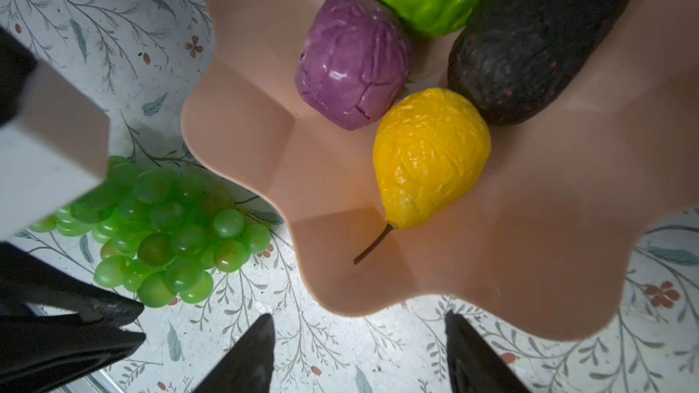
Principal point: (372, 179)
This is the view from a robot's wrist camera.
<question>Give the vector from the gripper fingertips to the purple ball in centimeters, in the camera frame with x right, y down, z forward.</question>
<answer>-0.2, -9.7, 1.3</answer>
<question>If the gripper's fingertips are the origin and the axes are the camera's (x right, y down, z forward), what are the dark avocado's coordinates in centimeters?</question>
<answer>7.3, -11.1, 0.6</answer>
